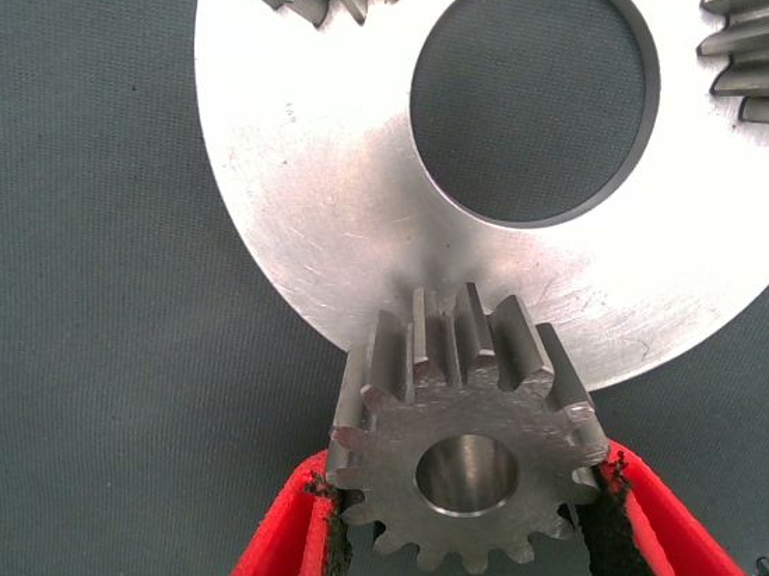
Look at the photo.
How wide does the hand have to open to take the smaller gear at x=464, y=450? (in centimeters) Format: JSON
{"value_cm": 4.0}
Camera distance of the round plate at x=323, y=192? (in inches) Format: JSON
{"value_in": 4.5}
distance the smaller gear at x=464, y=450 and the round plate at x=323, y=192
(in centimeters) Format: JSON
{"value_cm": 6.1}
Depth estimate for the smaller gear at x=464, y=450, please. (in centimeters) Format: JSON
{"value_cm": 8.8}
